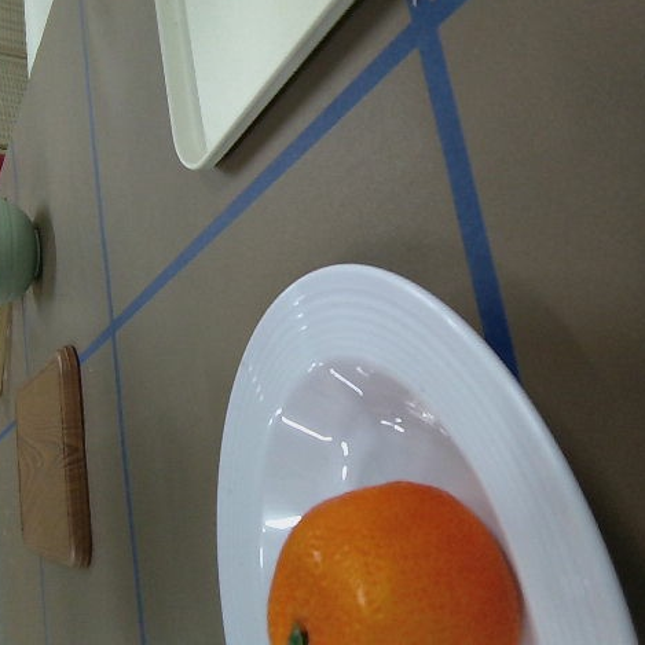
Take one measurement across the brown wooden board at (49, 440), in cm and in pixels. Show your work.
Real size ~ 20.2 cm
Opposite edges: (45, 366), (58, 561)
Apparent size = sqrt((58 - 45)**2 + (561 - 366)**2) = 195 px
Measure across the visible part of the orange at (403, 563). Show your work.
Real size ~ 6.3 cm
Opposite edges: (278, 563), (506, 563)
Apparent size = 506 - 278 = 228 px
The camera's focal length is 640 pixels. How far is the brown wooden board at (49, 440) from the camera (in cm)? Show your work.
Depth = focal length * real size / apparent size = 640 * 20.2 / 195 = 66.3 cm
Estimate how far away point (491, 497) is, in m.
0.15
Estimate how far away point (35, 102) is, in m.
0.79
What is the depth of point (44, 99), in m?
0.74
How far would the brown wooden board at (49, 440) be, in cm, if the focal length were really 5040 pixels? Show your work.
Depth = focal length * real size / apparent size = 5040 * 20.2 / 195 = 522.1 cm
